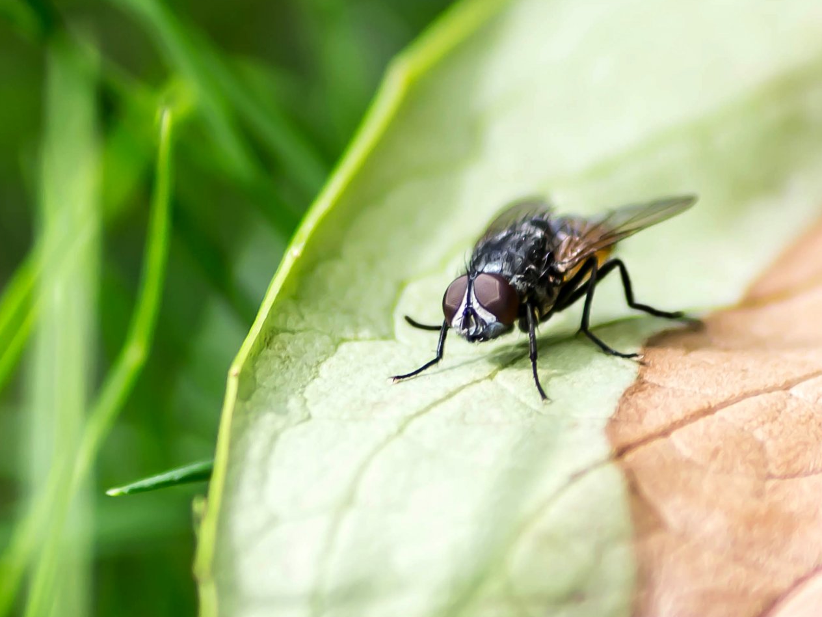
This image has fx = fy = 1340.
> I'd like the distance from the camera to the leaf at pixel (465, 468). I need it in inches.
1.4 in
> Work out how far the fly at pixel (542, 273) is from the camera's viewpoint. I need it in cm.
4.6 cm
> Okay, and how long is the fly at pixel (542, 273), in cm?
1.2 cm
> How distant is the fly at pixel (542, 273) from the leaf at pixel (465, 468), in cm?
1.3 cm
